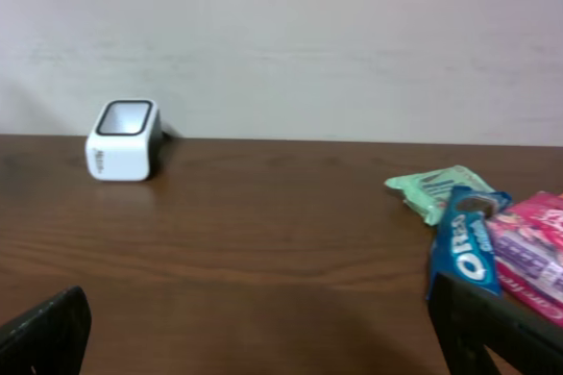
Determine the left-right offset of the blue Oreo pack at [463, 251] from the fingertips. Reply in plain English. -> Roughly 19.6 centimetres right for the blue Oreo pack at [463, 251].
Tell me how much farther the gripper must advance to line up with the blue Oreo pack at [463, 251]. Reply in plain English. -> 18.8 centimetres or so.
Along the approach direction, how far is the mint-green soft pack at [425, 188] past the fingertips? Reply in plain English. -> Estimated 30.5 centimetres.
Does aligning the hand with the mint-green soft pack at [425, 188] involve moving right? Reply YES or NO. -> YES
